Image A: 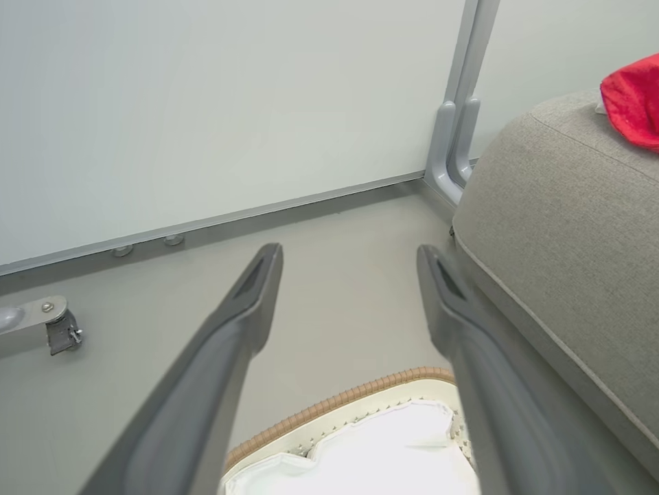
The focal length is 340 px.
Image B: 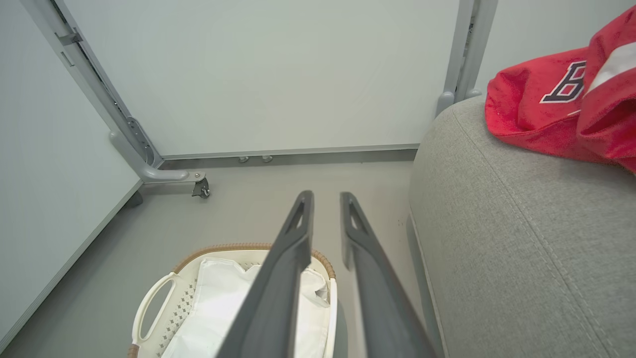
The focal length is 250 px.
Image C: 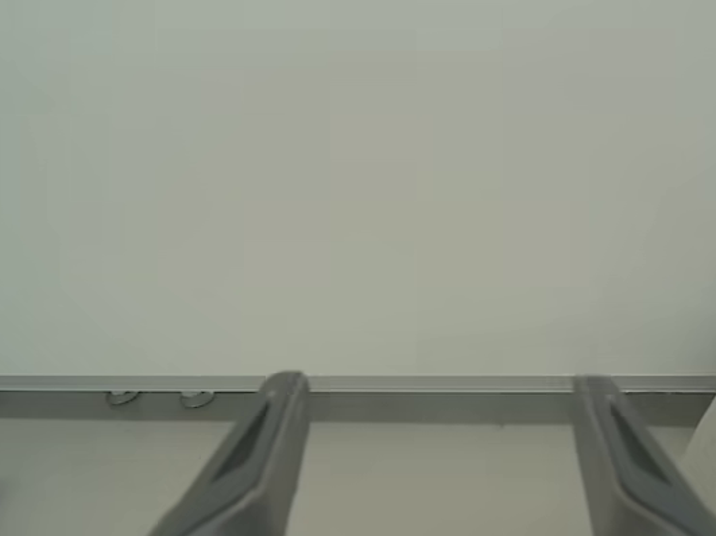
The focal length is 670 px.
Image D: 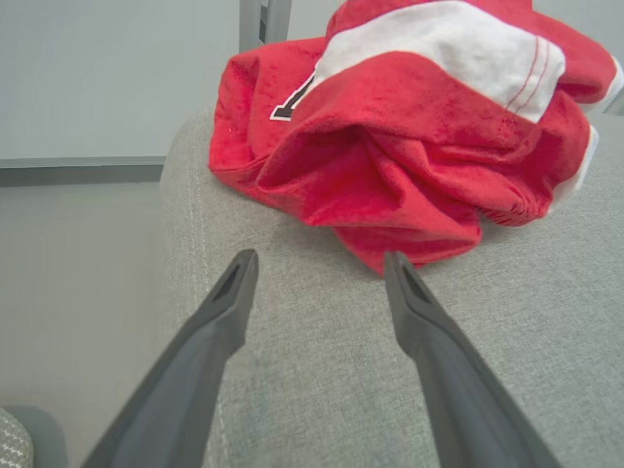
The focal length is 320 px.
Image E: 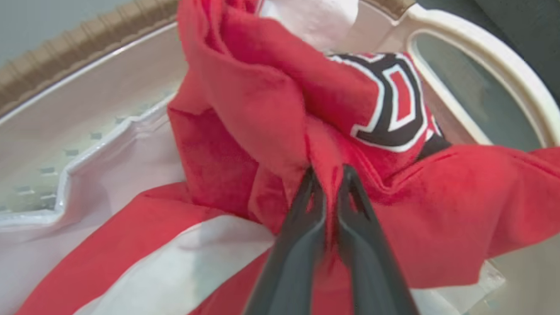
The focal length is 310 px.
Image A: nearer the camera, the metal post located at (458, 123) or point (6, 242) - point (6, 242)
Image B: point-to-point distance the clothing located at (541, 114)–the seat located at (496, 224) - 0.137 metres
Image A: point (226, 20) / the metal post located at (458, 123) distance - 0.501 metres
